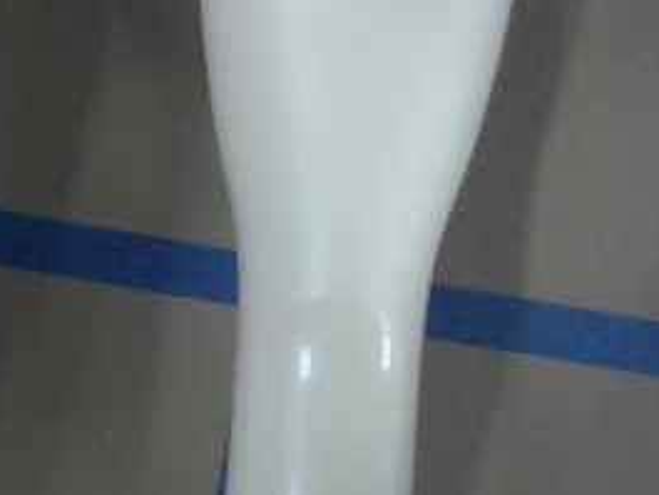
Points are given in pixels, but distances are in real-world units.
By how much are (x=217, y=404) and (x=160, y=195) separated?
0.127ft

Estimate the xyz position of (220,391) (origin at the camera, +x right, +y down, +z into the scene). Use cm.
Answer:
(-1.9, 2.6, 20.2)

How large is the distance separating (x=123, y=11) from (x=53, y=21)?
12 mm

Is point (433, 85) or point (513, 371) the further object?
point (513, 371)

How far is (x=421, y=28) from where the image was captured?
131mm

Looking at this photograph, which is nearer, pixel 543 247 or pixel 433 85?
pixel 433 85

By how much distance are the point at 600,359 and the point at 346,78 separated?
0.10 metres

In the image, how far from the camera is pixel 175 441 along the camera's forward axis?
0.20 metres

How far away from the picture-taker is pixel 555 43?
0.633 ft

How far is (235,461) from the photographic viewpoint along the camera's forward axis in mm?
140

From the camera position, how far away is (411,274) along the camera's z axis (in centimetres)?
13.8

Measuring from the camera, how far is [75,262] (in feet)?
0.64

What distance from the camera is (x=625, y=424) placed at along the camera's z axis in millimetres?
208

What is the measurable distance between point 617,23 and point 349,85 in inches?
3.07

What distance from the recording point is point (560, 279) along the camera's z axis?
0.20m

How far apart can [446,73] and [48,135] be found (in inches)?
3.30

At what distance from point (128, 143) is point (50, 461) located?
60 millimetres

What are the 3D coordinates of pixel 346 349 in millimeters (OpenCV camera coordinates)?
(2, 12, 135)

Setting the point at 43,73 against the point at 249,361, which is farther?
the point at 43,73

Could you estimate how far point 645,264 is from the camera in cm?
20.2

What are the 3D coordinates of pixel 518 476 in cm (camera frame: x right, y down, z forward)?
(3.4, 4.2, 21.0)
